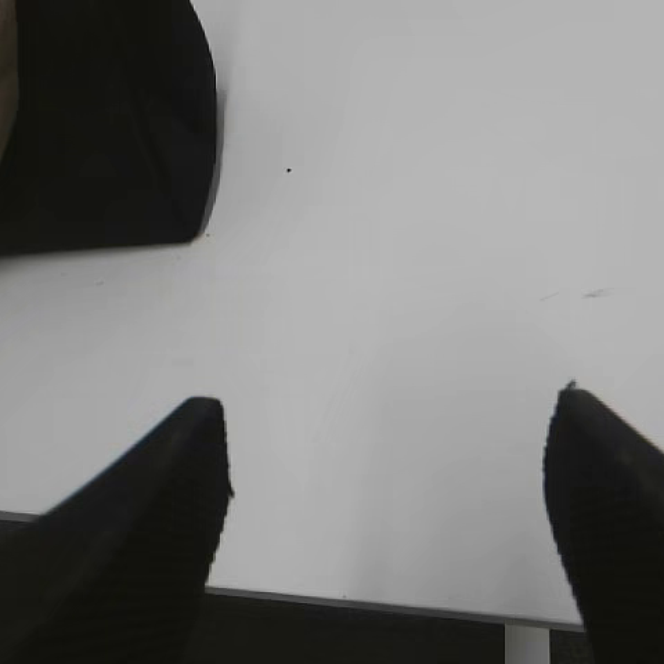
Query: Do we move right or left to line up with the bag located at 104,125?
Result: Easy: left.
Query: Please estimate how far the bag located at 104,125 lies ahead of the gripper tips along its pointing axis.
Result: Estimated 0.276 metres.
